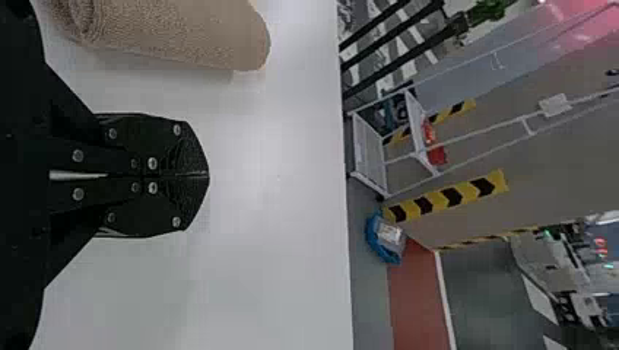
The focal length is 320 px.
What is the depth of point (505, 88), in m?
2.046
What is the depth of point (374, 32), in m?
3.794
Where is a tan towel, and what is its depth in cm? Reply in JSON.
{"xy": [209, 32], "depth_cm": 26.9}
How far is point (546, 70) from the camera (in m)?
1.910
